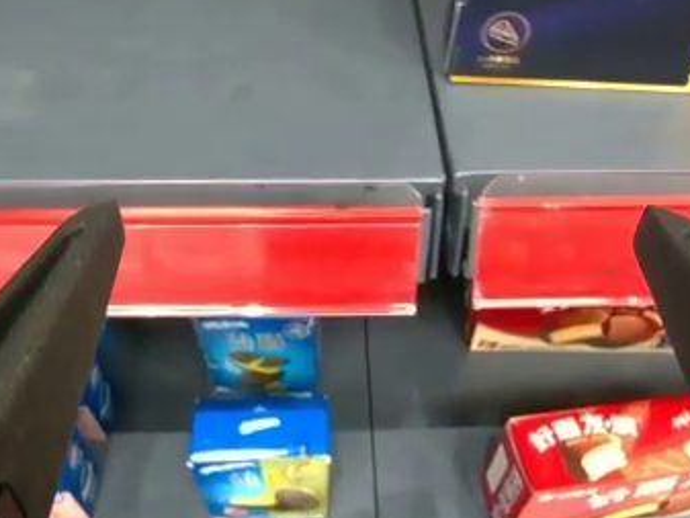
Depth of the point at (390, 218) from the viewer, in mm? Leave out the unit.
225
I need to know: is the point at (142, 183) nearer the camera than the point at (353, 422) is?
Yes.
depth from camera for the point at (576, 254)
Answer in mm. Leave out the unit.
234
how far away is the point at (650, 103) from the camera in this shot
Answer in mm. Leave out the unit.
254
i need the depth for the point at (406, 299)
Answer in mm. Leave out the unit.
241
